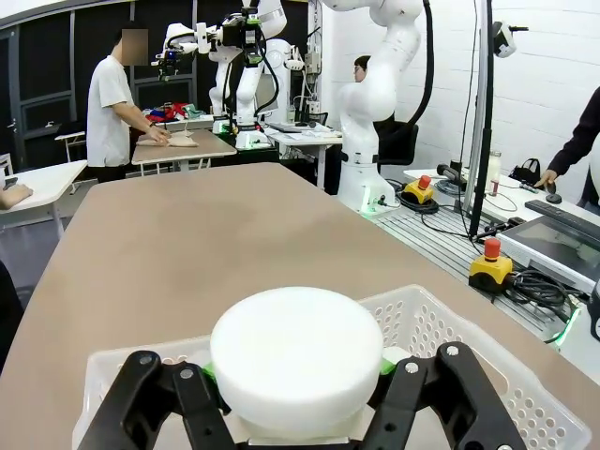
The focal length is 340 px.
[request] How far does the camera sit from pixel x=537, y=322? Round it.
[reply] 0.55 metres.
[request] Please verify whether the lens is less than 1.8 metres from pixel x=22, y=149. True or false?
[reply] False.
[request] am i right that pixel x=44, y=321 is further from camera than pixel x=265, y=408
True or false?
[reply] True.
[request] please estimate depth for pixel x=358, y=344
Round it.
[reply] 0.10 metres.
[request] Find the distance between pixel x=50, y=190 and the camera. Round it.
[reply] 0.87 metres.
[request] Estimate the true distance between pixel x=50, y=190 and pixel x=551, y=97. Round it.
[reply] 2.97 metres.
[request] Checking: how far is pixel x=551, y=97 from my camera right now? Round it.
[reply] 1.87 metres.
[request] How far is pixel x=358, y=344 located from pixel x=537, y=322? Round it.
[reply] 0.66 metres.
